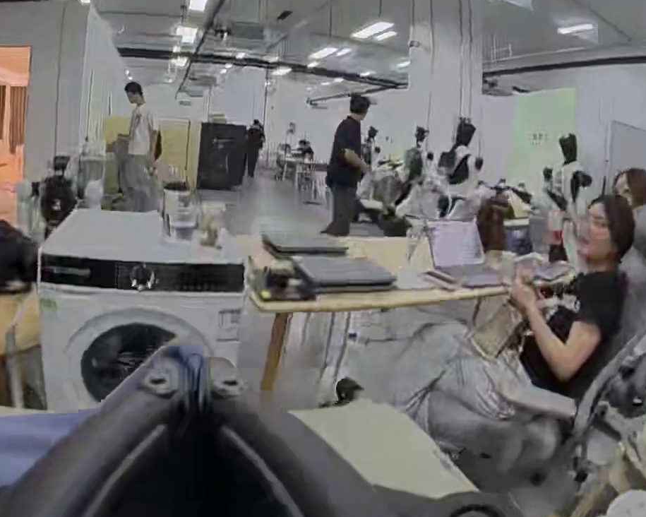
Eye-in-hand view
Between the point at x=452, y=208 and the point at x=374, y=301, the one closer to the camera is the point at x=374, y=301.
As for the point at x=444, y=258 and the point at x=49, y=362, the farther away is the point at x=444, y=258.
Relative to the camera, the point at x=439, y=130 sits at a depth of 5.9 m.
